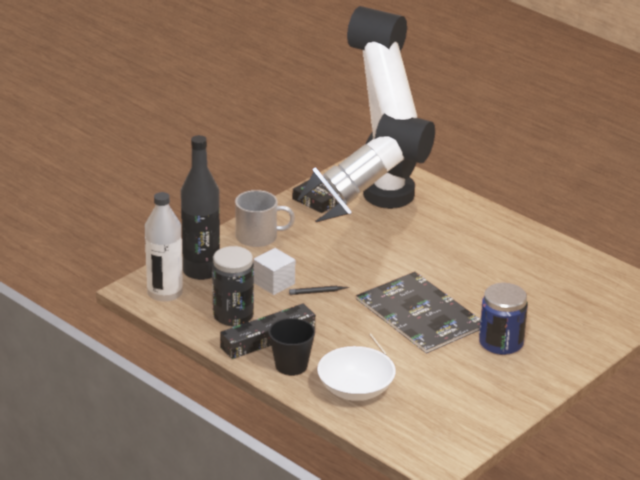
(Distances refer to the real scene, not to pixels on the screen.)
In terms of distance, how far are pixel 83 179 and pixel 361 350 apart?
194.2 cm

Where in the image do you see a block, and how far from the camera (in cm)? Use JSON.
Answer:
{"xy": [274, 271], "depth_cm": 335.7}

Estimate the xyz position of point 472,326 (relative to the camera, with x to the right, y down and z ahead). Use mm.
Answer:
(293, 166, 3294)

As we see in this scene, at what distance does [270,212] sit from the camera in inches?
137.86

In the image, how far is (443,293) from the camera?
3387 millimetres

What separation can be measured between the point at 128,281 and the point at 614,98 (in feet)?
8.01

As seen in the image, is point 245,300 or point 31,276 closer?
point 245,300

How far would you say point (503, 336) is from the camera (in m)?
3.20

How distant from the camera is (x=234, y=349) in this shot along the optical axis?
3.19 meters

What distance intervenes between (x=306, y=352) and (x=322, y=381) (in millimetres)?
74

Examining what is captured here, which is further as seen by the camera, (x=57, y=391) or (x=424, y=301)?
(x=424, y=301)

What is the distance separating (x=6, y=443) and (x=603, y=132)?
2598mm

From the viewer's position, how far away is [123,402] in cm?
283.4

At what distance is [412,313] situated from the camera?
3.33 meters

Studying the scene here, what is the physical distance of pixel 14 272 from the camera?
4510mm

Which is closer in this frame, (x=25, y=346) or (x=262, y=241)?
(x=25, y=346)

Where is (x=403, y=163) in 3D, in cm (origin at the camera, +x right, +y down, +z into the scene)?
(17.6, -16.1, 360.8)

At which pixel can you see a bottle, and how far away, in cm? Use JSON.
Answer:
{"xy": [199, 215], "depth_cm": 334.5}

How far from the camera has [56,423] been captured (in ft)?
9.90
